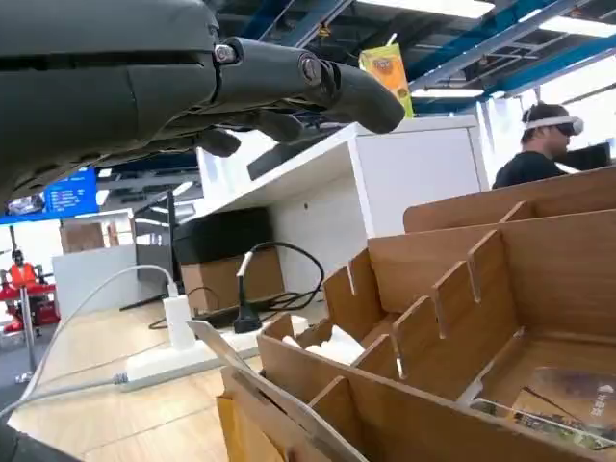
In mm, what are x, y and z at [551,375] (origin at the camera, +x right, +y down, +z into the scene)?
(83, 50, 150)

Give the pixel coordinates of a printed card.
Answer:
[606, 405]

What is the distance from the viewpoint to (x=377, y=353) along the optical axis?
0.483ft

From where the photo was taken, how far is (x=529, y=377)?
0.154 meters

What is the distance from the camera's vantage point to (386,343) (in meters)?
0.150

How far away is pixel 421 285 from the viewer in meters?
0.221

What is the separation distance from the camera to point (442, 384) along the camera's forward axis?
0.161 m

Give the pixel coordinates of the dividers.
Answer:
(404, 319)

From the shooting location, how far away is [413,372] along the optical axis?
155mm

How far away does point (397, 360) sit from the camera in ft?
0.499

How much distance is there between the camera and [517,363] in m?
0.166
